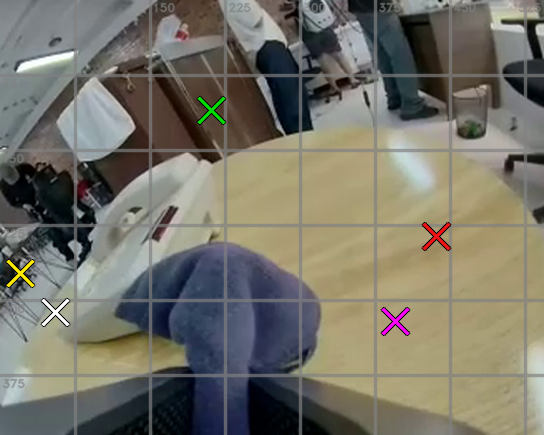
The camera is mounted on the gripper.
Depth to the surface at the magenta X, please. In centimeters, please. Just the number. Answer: 11.5
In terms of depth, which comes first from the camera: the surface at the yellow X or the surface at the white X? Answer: surface at the white X
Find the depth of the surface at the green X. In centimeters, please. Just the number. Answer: 111.1
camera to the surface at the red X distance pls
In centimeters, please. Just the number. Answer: 14.4
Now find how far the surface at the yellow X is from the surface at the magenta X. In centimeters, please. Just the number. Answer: 515.3
